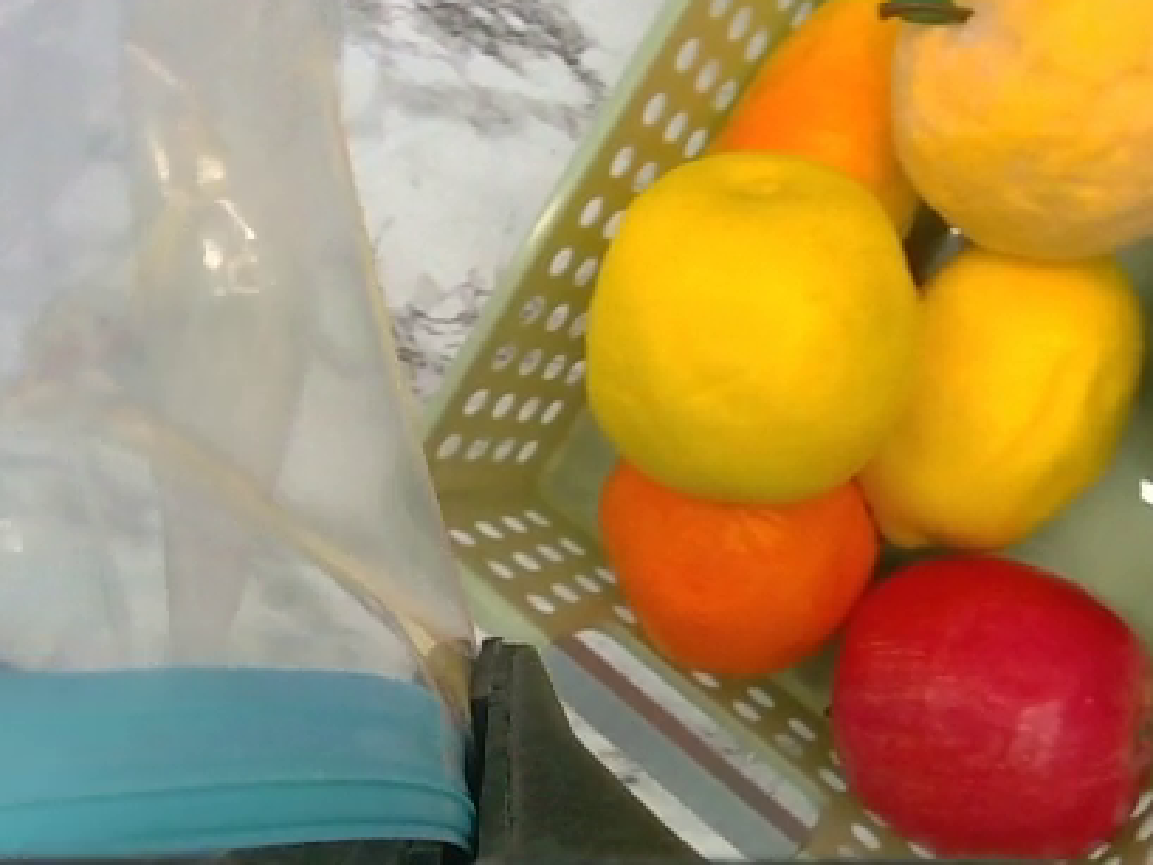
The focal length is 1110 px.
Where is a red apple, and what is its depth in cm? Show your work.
Location: (990, 697)
Opposite edges: (836, 692), (1150, 724)
Apparent span = √((1150 − 836)² + (724 − 692)²) = 316 px
True span ≈ 7.1 cm
Depth = focal length × true span ÷ apparent span = 1110 × 7.1 ÷ 316 = 24.9 cm
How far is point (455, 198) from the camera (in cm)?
38.2
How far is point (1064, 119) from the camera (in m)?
0.212
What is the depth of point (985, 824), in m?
0.254
